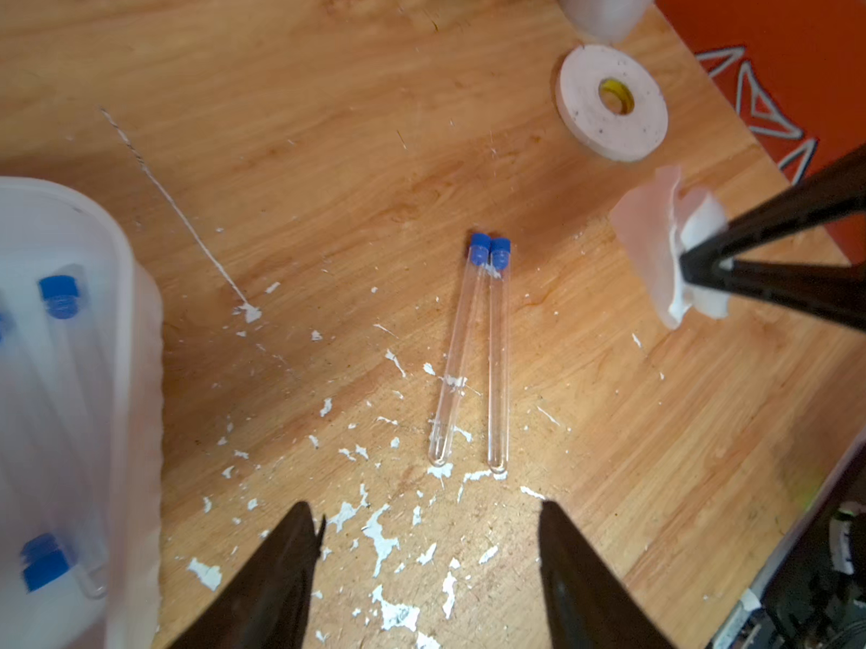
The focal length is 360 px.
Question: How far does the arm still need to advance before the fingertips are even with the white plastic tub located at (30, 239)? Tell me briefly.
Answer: Looks like 5.3 inches.

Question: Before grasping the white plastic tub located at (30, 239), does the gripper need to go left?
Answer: yes

